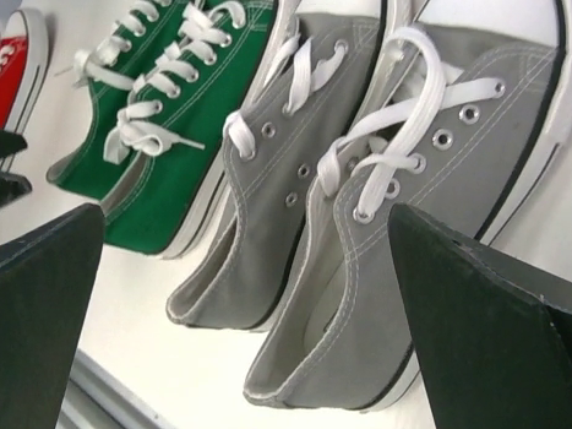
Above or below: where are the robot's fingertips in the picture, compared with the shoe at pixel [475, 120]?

below

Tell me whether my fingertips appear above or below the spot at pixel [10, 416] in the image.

above

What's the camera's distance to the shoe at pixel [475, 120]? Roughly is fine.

about 0.21 m

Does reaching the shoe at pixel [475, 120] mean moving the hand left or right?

right

